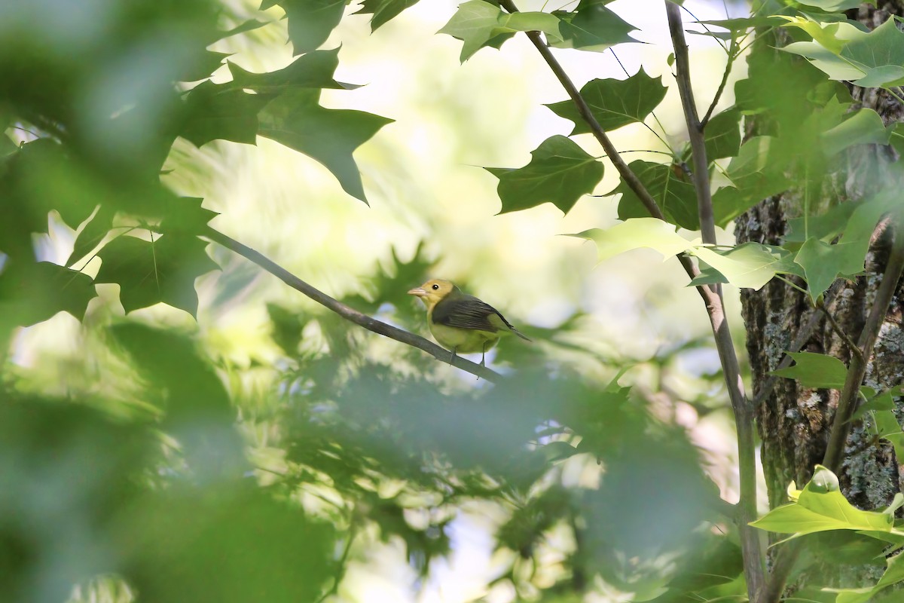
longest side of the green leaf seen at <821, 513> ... 0.15 meters
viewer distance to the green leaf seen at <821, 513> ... 1.27 meters
